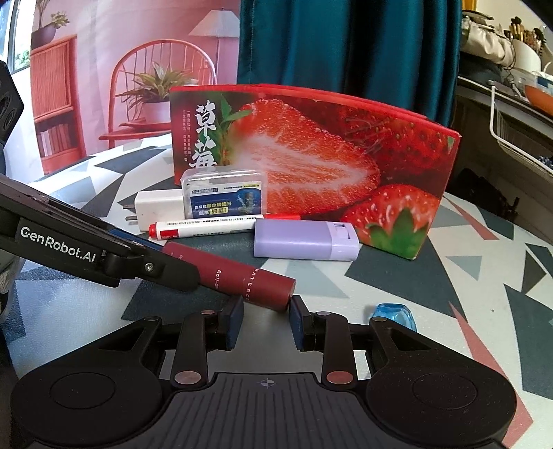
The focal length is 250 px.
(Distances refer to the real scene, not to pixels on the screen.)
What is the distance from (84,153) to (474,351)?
3.860ft

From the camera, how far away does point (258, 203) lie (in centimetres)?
24.4

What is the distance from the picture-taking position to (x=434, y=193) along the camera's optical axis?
0.18m

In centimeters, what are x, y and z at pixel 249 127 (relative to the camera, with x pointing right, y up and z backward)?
(-1.4, 11.0, -23.5)

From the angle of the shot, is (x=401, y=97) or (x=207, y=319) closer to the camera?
(x=207, y=319)

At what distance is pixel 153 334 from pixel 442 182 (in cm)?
22.6

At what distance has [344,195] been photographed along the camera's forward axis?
0.23 metres

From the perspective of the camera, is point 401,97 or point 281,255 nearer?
point 281,255

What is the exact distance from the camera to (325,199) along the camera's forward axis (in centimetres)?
23.8

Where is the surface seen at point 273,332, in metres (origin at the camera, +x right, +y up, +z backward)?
(0.006, -0.057, -0.157)

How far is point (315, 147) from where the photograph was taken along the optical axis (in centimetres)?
21.6

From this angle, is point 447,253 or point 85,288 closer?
point 85,288

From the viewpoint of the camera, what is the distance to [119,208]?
0.27 m

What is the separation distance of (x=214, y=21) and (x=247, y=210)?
0.96 metres

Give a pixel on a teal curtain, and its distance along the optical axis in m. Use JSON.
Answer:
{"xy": [346, 45], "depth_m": 0.384}

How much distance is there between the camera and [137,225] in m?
0.25

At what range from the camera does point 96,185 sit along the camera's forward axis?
1.066 ft

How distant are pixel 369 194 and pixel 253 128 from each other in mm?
125
